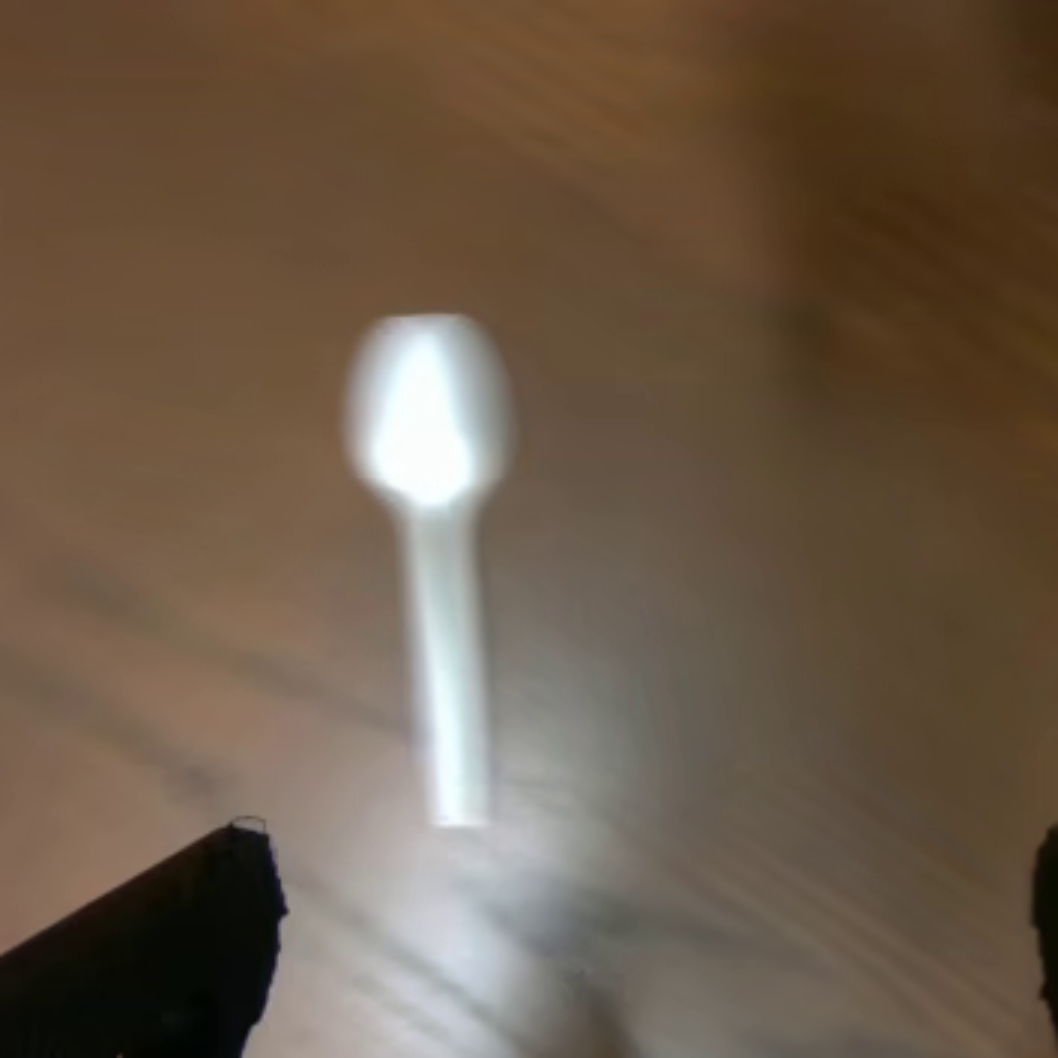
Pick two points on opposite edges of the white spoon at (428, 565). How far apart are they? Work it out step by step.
Actual size ≈ 16.1 cm
Edges: (428, 315), (428, 802)
Apparent size = 802 − 315 = 487 px
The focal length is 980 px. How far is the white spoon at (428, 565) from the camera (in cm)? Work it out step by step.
Distance = focal length × actual size ÷ apparent size = 980 × 16.1 ÷ 487 = 32.4 cm
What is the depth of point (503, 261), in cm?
31.3
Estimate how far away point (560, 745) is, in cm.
32.0
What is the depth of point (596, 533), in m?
0.315
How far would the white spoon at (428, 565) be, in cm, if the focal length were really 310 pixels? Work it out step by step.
Distance = focal length × actual size ÷ apparent size = 310 × 16.1 ÷ 487 = 10.2 cm
